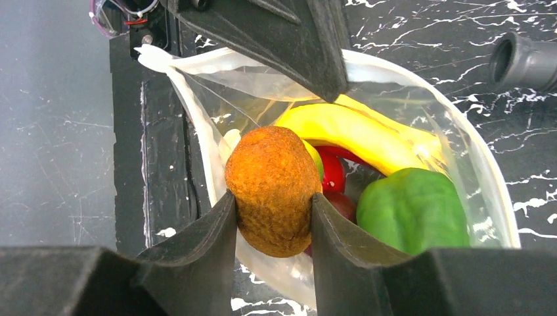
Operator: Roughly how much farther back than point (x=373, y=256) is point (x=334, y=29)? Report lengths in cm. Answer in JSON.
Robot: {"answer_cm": 4.4}
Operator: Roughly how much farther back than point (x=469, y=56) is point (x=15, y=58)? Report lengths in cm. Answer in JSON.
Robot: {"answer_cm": 19.2}
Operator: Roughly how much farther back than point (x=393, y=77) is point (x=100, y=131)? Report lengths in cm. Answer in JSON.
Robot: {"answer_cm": 33.2}
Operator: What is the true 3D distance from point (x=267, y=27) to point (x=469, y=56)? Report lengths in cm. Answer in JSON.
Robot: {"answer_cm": 32.7}
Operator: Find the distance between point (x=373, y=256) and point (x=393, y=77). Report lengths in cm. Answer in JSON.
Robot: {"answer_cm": 7.8}
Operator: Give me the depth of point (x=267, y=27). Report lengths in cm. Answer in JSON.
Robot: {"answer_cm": 11.9}
